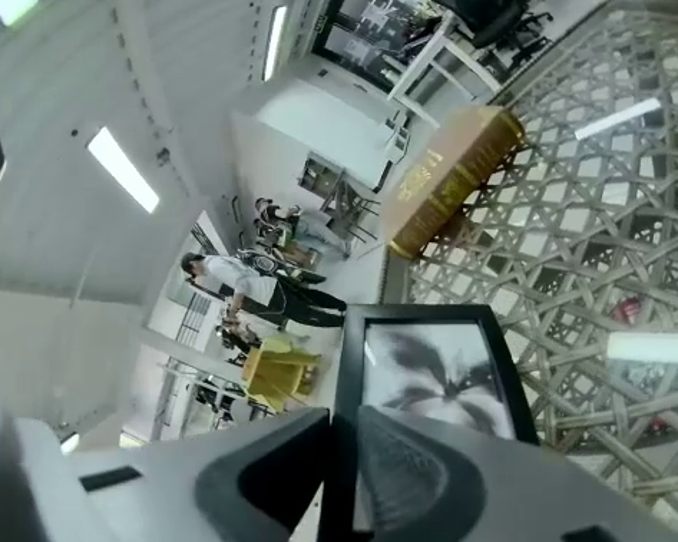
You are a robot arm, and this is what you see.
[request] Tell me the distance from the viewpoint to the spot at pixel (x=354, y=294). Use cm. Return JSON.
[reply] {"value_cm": 236.1}
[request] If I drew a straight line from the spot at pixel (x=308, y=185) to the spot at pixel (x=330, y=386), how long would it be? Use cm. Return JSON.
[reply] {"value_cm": 335.3}
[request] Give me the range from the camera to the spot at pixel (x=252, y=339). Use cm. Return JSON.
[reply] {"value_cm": 392.1}
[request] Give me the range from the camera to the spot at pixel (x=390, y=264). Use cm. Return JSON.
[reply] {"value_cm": 36.4}
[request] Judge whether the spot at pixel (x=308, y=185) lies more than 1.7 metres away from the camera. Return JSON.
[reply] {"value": true}
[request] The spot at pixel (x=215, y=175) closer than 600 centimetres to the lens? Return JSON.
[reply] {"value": true}
